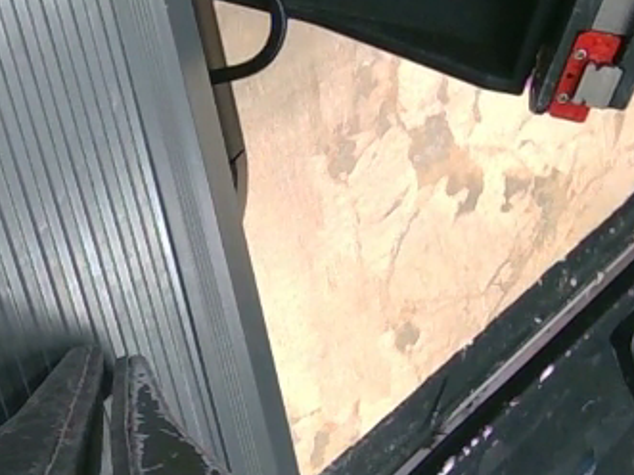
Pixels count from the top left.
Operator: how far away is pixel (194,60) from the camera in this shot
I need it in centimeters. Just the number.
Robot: 15.7
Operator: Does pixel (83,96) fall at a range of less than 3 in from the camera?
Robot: No.
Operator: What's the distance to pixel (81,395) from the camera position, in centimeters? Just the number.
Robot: 11.5
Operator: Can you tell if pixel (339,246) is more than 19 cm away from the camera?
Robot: Yes.
